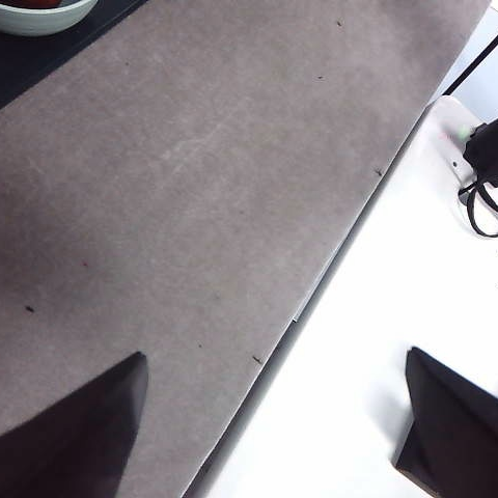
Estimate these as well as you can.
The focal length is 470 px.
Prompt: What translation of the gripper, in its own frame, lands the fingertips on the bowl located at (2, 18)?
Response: left by 0.172 m, up by 0.103 m, forward by 0.219 m

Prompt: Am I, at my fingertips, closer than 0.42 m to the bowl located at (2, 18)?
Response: yes

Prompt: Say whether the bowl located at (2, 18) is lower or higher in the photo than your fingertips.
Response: higher

